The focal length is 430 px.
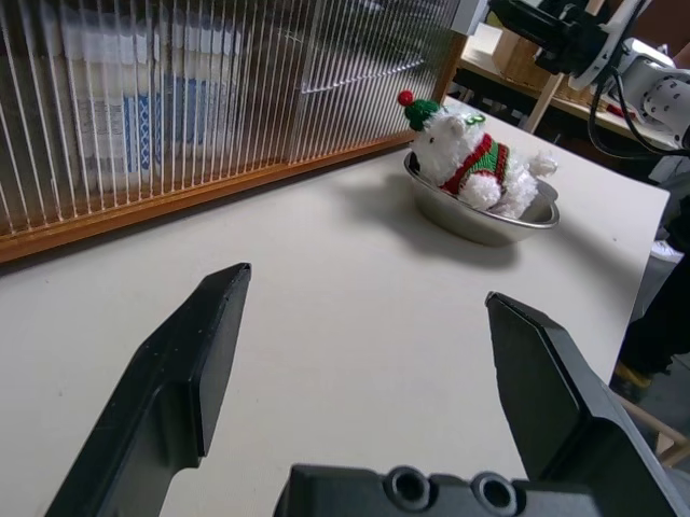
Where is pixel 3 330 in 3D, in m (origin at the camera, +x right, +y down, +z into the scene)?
(-0.156, 0.032, 0.191)

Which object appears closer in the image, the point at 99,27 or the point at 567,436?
the point at 567,436

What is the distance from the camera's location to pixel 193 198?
0.29 meters

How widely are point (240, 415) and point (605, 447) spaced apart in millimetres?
158

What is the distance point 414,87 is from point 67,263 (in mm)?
372

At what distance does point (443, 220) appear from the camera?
0.37 m

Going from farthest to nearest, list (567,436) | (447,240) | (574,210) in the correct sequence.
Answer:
(574,210) > (447,240) > (567,436)

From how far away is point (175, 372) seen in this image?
68 mm

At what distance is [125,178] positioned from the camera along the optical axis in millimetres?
248

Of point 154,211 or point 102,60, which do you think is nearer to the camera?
point 102,60

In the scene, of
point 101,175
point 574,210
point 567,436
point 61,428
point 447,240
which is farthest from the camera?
point 574,210

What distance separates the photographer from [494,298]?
0.11 metres

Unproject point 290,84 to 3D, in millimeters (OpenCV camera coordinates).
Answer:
(-40, -130, 312)

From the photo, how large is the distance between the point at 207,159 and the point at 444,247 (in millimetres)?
198

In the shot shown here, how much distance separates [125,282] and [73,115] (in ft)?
0.29

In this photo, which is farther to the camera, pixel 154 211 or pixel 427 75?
pixel 427 75

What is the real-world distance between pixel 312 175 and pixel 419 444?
26.3 cm

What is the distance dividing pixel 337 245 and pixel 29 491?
0.730 feet

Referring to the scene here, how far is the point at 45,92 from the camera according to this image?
0.20 m

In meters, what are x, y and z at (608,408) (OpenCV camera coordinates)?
(0.045, 0.025, 0.071)

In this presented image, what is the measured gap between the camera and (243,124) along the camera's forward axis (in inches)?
11.68

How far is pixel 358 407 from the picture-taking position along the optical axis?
0.692 feet

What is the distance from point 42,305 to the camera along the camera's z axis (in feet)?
0.68
